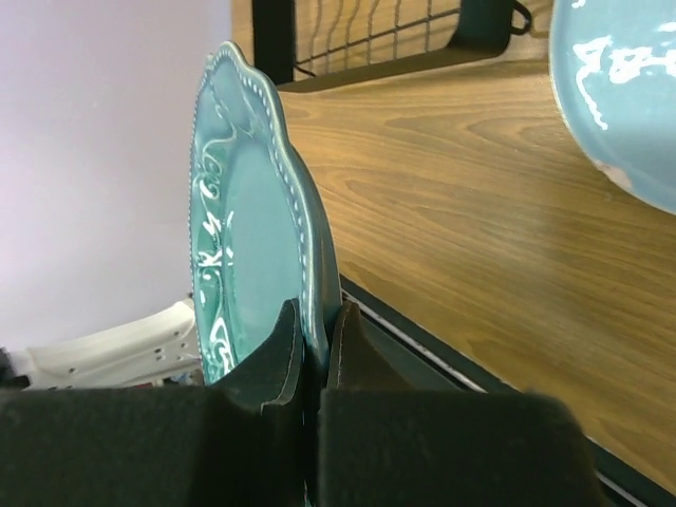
1. If you measured straight from pixel (288, 399) to pixel (30, 176) with a ruler, what would you get?
74.6 cm.
2. Is pixel (461, 375) at less than 80 cm from the camera?
Yes.
3. From this vantage point, how far off is pixel (563, 17)?
23.3 cm.
4. Estimate the true distance between pixel (348, 334) and pixel (563, 17).
23.6 cm.
5. Of pixel (217, 57) and pixel (288, 399), which lies nearer to the camera?
Pixel (288, 399).
6. Give the 3D distance separating pixel (461, 375) and pixel (174, 228).
61.2 cm.
7. How far away does pixel (348, 334) sit from the point where this was shot?
10.6 cm.
8. Estimate the camera's range to pixel (174, 228).
78.1 cm.
